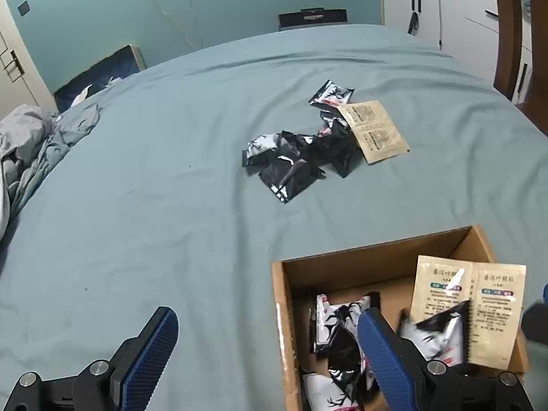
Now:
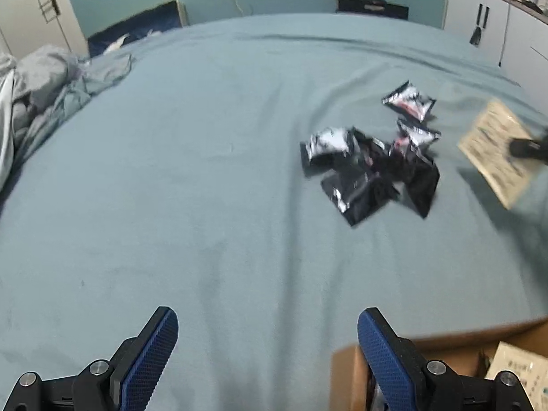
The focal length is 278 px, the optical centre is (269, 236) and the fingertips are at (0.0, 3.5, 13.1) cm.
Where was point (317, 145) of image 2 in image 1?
[254, 148]
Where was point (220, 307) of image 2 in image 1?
[191, 280]
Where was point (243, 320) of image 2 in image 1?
[209, 286]
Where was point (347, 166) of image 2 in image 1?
[278, 160]
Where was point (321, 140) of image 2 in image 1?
[255, 144]
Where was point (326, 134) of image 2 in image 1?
[259, 139]
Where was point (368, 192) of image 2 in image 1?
[295, 174]
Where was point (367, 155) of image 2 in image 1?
[295, 149]
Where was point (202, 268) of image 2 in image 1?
[175, 256]
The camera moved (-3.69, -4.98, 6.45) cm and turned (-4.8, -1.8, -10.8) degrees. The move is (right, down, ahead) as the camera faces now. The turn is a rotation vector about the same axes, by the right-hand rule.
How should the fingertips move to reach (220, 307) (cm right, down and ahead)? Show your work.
Same point in image 1: (191, 280)
Lens distortion: small
With the camera's turn undone = (191, 280) rotated by (4.8, 1.8, 10.8) degrees = (196, 242)
Disparity in y = 242 - 307 = -65 px
Pixels from centre = 242 - 236 = 6 px
Depth = (focal length * move down - pixels from centre * move ahead) / disparity = (278 * (-4.98) - 6 * 6.45) / (-65) = (-1384.44 - 38.7) / (-65) = -1423.14 / (-65) = 21.9 cm
Right of the camera ~ -4.0 cm
Down from the camera ~ 5.8 cm
Offset = (right, down, depth) - fingertips = (-4.0, 5.8, 21.9) - (0.0, 3.5, 13.1) = (-4.0, 2.3, 8.8) cm
Would the fingertips close on that exact spot? no
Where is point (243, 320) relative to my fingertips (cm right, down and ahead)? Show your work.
Same point in image 1: (209, 286)
Lens distortion: small
With the camera's turn undone = (209, 286) rotated by (4.8, 1.8, 10.8) degrees = (213, 251)
Disparity in y = 251 - 320 = -69 px
Pixels from centre = 251 - 236 = 15 px
Depth = (focal length * move down - pixels from centre * move ahead) / disparity = (278 * (-4.98) - 15 * 6.45) / (-69) = (-1384.44 - 96.75) / (-69) = -1481.19 / (-69) = 21.5 cm
Right of the camera ~ -2.1 cm
Down from the camera ~ 6.7 cm
Offset = (right, down, depth) - fingertips = (-2.1, 6.7, 21.5) - (0.0, 3.5, 13.1) = (-2.1, 3.2, 8.4) cm
Would the fingertips close on that exact spot? no
